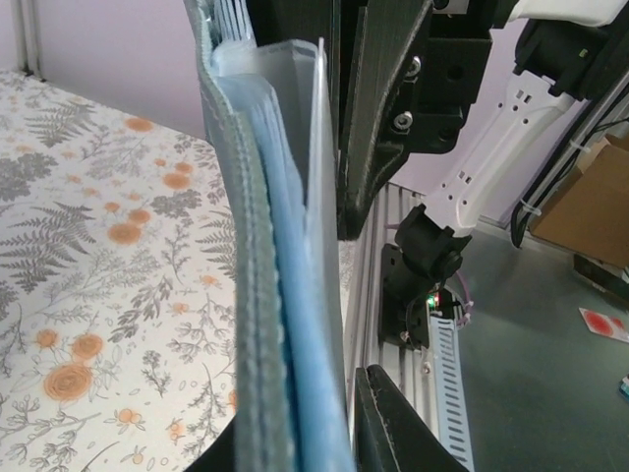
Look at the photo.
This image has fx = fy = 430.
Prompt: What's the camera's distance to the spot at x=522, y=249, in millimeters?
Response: 852mm

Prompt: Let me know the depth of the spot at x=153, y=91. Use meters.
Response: 0.829m

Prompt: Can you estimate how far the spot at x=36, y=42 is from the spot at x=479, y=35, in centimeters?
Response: 92.5cm

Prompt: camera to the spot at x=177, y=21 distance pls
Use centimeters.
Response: 74.7cm

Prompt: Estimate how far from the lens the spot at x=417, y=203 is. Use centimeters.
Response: 86.1cm

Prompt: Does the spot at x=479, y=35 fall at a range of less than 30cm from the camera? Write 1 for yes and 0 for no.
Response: 1

